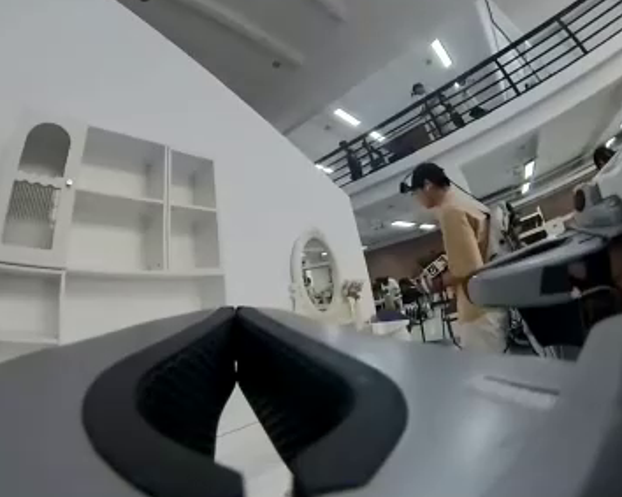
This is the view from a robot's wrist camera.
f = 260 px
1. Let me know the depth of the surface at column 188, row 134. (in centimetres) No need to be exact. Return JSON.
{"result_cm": 150}
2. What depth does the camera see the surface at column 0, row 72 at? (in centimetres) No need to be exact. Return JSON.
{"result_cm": 54}
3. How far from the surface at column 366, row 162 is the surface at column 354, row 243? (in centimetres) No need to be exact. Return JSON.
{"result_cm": 333}
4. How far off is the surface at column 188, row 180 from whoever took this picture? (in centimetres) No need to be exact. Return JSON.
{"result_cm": 144}
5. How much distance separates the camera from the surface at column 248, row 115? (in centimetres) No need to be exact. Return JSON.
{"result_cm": 205}
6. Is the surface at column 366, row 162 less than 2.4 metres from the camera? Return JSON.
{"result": false}
